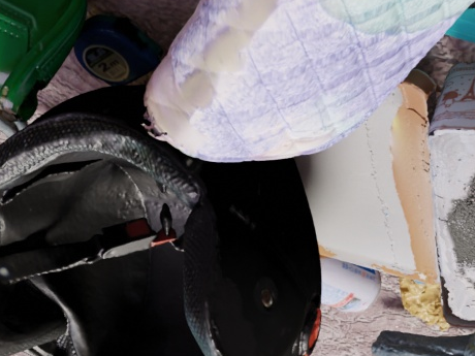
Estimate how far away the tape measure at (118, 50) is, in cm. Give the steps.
Opposite edges: (83, 25), (146, 79)
True size: about 6.0 cm
Size in the image = sqrt((146 - 83)^2 + (79 - 25)^2) = 83 px
Focal length: about 950 px
Distance from the camera = focal length * true size / size in the image = 950 * 6.0 / 83 = 68.7 cm
